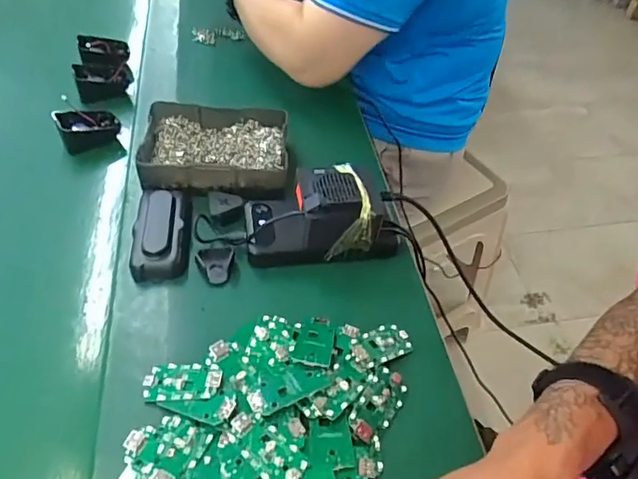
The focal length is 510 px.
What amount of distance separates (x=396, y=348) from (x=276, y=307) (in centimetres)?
11.5

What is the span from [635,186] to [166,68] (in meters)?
1.771

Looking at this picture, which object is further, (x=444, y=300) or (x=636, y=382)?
(x=444, y=300)

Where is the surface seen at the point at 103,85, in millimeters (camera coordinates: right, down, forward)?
(-285, -204, 667)

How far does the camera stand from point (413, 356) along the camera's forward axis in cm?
45.6

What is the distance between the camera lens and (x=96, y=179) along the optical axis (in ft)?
2.063

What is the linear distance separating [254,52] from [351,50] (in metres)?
0.149

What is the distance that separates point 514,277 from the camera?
1.405 meters

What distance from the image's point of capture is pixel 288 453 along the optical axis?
14.76 inches

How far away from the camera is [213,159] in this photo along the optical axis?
1.952 feet

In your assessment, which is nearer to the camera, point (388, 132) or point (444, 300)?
point (388, 132)

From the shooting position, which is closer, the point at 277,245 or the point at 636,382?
the point at 636,382

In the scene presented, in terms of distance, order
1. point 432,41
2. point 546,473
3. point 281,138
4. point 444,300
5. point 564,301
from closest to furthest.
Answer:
point 546,473, point 281,138, point 432,41, point 444,300, point 564,301

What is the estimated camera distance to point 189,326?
1.530 feet

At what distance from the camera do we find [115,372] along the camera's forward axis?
1.375ft

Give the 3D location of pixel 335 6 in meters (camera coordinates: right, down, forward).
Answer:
(0.020, -0.279, 0.597)

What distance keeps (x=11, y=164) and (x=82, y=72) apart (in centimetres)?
14.8

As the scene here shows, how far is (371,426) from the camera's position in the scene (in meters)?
0.409

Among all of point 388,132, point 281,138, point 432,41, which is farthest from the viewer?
point 388,132

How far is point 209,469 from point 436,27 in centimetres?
59.1

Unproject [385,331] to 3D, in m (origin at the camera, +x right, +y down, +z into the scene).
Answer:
(0.061, 0.084, 0.468)

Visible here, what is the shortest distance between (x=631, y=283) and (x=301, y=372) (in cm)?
151.2

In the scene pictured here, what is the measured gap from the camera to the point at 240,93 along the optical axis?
2.620ft
